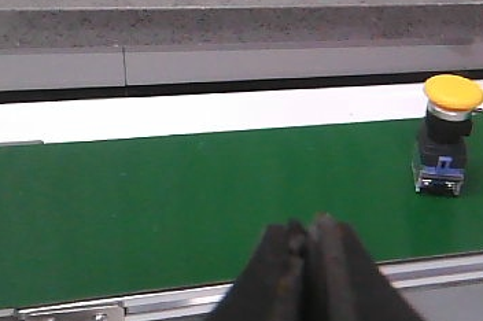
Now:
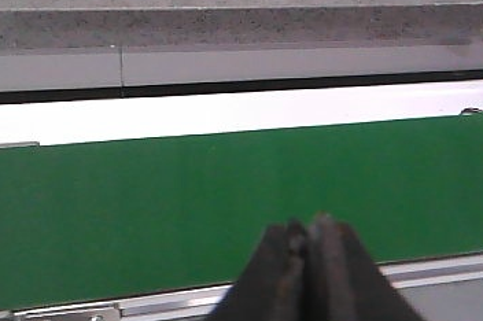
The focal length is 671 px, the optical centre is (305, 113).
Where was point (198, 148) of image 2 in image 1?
[201, 147]
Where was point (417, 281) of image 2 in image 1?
[418, 281]
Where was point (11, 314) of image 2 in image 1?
[16, 312]
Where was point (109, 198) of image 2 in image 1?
[112, 196]
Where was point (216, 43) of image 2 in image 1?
[219, 42]
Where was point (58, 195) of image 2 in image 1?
[62, 193]
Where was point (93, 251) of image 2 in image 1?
[97, 250]
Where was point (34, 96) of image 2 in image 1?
[38, 95]
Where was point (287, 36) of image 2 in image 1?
[290, 35]
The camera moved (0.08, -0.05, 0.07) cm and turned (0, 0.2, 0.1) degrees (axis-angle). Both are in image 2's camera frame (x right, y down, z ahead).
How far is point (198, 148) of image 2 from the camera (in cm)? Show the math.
Same point in image 1: (201, 147)
Lens distortion: small
With the camera's turn undone = (201, 147) rotated by (0, -0.2, -0.1) degrees = (199, 147)
Shift in x = 199 - 198 = 1 px, too small to triangulate
Depth ≈ 48.4 cm
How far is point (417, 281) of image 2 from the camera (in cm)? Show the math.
Same point in image 1: (418, 281)
Lens distortion: small
With the camera's turn undone = (418, 281) rotated by (0, -0.2, -0.1) degrees = (416, 281)
Shift in x = 416 - 417 = -1 px, too small to triangulate
Depth ≈ 41.0 cm
